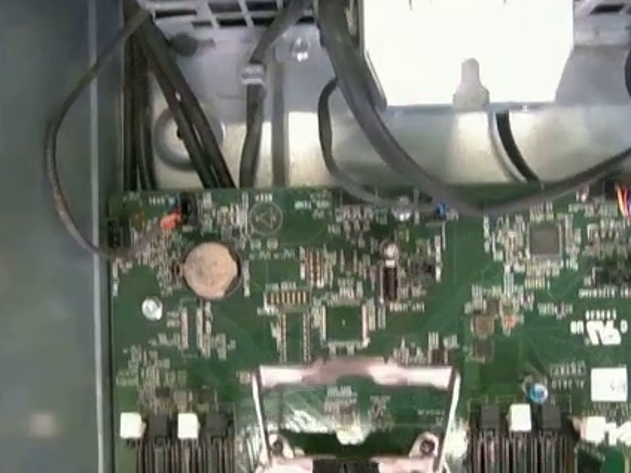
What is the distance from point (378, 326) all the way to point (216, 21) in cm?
12.8

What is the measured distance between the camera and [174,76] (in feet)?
0.751

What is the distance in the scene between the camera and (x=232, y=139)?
23.9cm

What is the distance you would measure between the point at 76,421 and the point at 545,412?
160 mm

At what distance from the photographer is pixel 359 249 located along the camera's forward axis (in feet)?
0.719

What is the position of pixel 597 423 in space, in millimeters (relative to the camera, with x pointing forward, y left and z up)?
(194, -94, -62)

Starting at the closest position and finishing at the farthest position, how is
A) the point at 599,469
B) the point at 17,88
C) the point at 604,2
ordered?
1. the point at 17,88
2. the point at 599,469
3. the point at 604,2

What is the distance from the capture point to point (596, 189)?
0.215 m

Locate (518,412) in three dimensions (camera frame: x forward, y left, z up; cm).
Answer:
(19.7, -6.8, -5.9)

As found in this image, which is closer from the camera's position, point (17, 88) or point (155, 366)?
point (17, 88)

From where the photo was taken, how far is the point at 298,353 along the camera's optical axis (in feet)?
0.718

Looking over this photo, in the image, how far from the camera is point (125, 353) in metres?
0.222

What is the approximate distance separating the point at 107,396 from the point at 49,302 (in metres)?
0.054

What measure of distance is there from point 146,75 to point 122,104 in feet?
0.050

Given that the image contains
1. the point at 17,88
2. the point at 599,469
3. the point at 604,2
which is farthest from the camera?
the point at 604,2

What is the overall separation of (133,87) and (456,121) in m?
0.129

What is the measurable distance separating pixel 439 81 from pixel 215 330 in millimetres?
128

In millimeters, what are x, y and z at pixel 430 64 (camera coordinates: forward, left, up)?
(138, -27, 40)

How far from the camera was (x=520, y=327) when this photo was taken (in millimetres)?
216

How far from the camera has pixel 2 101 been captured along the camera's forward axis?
0.160 meters

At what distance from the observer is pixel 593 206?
0.709 ft

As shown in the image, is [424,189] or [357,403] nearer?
[424,189]

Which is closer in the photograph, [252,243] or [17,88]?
[17,88]
